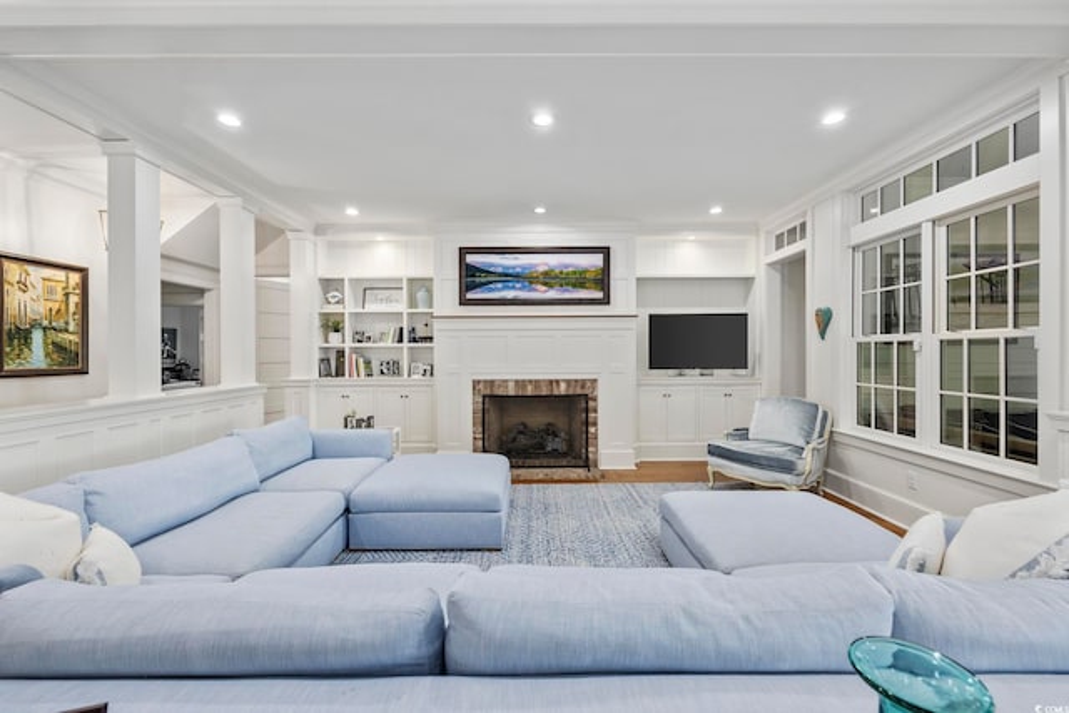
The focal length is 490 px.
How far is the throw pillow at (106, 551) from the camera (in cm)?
154.3
